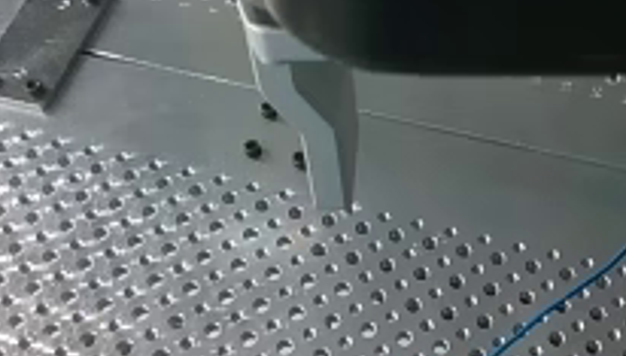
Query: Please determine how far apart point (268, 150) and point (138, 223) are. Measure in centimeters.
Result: 8.6
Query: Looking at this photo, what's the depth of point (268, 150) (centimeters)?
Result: 56.6
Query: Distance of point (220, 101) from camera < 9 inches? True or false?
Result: False.
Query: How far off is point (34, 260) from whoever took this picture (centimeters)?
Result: 53.6
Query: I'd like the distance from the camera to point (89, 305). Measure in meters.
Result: 0.519
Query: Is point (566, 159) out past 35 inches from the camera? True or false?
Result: False.
